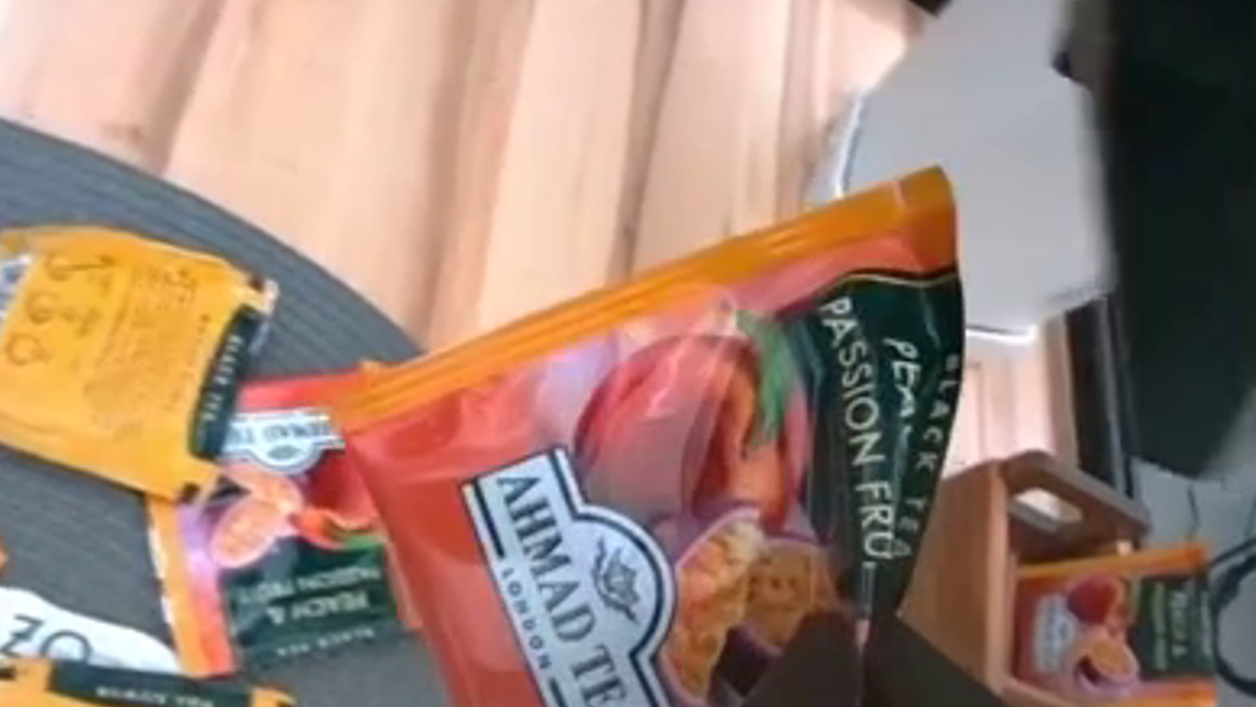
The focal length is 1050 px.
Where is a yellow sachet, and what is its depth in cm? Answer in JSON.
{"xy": [72, 359], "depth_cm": 24.6}
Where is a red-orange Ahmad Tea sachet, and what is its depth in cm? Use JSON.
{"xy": [640, 466], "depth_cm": 11.3}
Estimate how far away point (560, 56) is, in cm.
38.6
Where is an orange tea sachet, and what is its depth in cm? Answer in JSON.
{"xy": [266, 547], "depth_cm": 26.5}
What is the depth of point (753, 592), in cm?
11.1
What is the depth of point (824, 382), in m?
0.113
